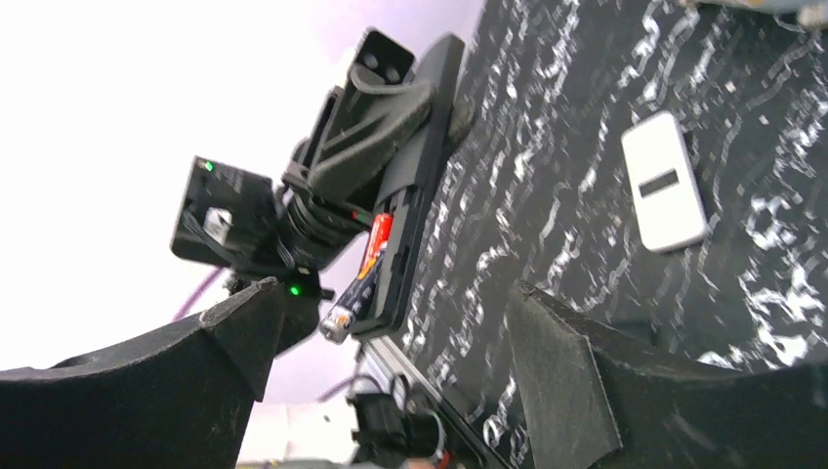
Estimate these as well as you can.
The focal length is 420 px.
**Question:** Tool tip moves 9 cm along its heading. Still short of the white remote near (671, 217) afterwards?
**Answer:** Yes.

**Question:** How much more must the gripper move forward for its fingers to be level with the orange-red battery? No need to be exact.
**Answer:** Still 3 cm.

